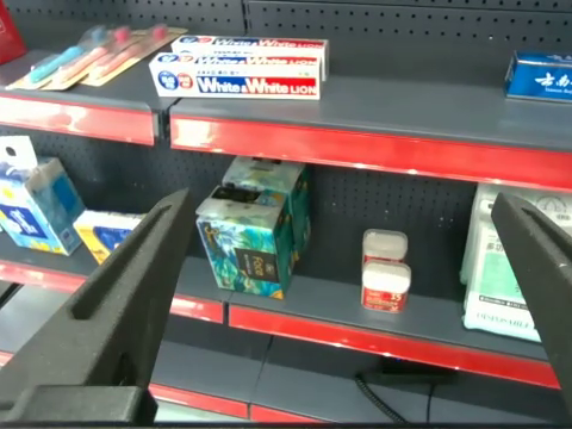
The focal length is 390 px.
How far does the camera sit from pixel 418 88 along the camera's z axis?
0.499m

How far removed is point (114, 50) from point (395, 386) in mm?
946

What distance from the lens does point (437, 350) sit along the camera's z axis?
659 millimetres

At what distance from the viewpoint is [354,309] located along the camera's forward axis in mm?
728

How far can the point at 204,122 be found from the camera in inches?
19.00

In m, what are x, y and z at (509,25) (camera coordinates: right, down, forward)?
(0.347, -0.293, 0.589)

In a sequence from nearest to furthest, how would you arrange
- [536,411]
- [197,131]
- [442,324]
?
[197,131]
[442,324]
[536,411]

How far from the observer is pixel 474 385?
95.5 cm

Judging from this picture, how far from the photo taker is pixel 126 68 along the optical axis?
60.4 cm

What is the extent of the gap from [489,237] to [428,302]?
164mm

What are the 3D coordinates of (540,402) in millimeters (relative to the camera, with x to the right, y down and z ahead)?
(623, 460, 908)

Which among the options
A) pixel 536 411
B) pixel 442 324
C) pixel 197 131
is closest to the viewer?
pixel 197 131

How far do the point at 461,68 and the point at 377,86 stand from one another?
14.0 centimetres

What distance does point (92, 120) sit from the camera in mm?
537

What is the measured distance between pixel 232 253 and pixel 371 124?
36.9 cm

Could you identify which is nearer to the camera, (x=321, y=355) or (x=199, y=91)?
(x=199, y=91)

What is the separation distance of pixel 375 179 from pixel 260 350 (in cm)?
57.7

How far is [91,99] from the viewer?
530 mm

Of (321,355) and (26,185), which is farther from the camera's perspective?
(321,355)

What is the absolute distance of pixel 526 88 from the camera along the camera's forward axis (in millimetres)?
459

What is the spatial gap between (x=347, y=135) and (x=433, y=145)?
0.304 feet

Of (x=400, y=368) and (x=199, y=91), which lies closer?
(x=199, y=91)

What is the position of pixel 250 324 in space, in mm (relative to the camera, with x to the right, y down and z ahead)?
(-64, 210, 751)
